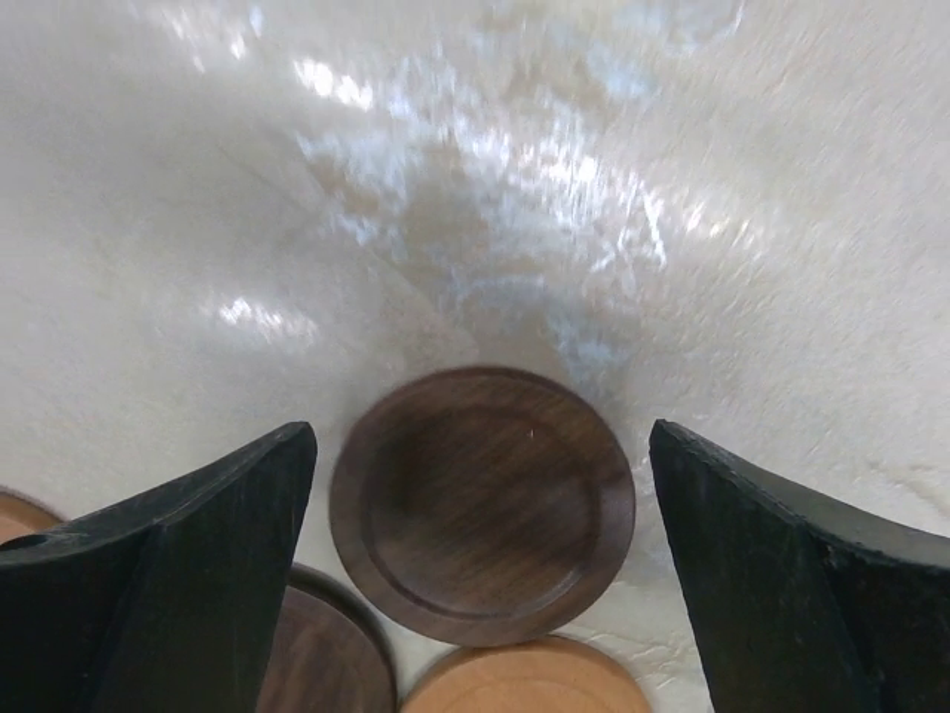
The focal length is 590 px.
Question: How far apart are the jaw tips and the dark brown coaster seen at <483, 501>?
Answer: 3.1 centimeters.

